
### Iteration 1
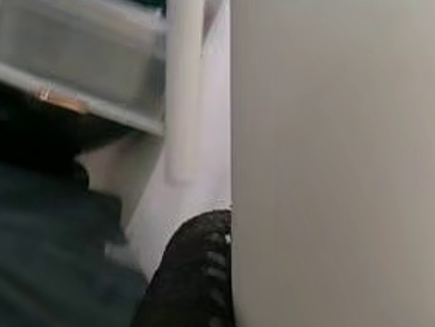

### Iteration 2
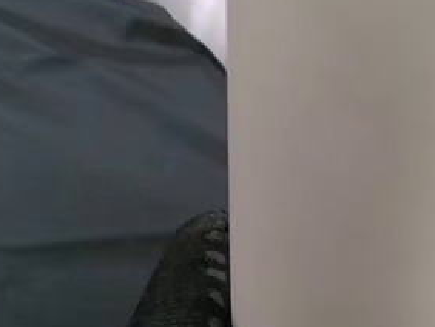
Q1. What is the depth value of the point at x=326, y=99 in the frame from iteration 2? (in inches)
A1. 2.1 in

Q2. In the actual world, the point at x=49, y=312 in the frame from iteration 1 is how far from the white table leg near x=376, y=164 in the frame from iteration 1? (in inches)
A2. 16.0 in

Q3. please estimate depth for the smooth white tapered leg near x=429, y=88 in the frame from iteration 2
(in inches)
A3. 2.0 in

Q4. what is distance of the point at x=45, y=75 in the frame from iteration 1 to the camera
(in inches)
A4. 33.4 in

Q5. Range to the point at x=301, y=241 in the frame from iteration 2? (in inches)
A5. 2.2 in

